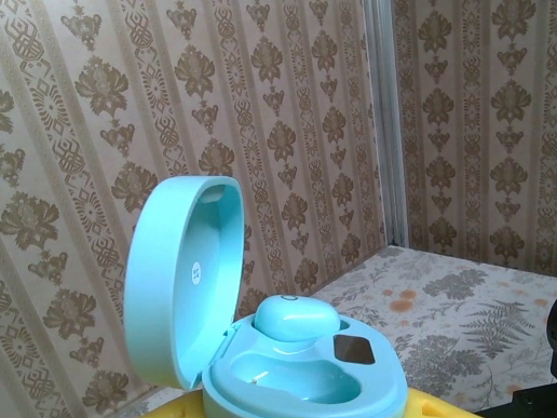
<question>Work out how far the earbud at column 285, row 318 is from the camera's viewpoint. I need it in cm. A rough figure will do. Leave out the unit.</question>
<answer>10</answer>
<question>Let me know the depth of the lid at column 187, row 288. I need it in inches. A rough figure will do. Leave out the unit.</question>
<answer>4</answer>
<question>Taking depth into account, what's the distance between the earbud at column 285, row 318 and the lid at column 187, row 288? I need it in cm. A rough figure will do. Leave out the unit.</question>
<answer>2</answer>
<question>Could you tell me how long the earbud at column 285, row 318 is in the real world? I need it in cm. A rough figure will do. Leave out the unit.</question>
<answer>2</answer>
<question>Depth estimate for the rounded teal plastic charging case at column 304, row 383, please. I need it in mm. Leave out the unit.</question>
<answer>84</answer>
